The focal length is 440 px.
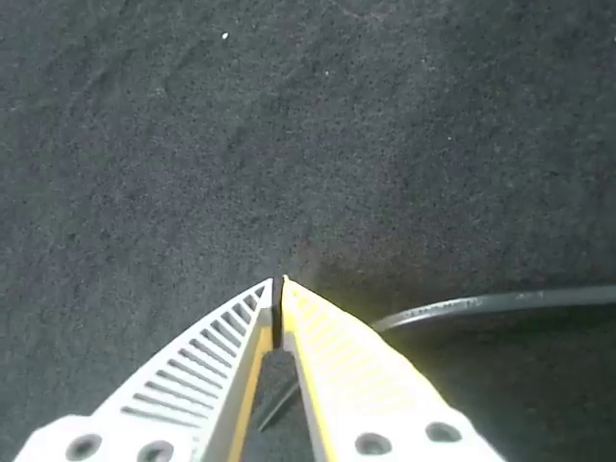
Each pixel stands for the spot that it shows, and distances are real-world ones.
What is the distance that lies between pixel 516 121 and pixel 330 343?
7.9 cm

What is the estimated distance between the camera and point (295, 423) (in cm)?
13.5

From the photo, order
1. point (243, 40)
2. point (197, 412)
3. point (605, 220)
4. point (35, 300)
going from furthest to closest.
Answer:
point (35, 300) > point (243, 40) > point (605, 220) > point (197, 412)

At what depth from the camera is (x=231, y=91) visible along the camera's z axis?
0.472ft

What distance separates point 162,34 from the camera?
0.152 metres

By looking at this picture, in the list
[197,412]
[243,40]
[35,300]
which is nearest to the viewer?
[197,412]

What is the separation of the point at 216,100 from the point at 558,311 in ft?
0.390

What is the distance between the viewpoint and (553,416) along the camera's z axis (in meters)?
0.115

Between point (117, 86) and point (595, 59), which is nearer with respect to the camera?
point (595, 59)

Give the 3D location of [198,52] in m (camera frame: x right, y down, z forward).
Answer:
(-0.033, -0.058, 0.148)

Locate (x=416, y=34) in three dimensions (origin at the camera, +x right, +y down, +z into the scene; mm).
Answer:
(34, -56, 128)

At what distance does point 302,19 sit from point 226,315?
9.3 centimetres

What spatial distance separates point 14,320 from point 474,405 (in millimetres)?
162

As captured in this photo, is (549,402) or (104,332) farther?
(104,332)

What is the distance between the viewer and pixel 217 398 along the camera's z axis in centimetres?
8.3

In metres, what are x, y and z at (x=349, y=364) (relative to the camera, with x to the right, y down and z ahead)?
(0.011, 0.029, 0.091)

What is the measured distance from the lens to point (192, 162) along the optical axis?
14.7 cm

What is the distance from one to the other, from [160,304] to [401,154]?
93 mm

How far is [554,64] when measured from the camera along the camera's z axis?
118 millimetres

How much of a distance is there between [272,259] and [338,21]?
0.249ft

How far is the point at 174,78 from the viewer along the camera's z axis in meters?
0.150

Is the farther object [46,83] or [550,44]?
[46,83]

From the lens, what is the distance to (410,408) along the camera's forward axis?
0.256ft
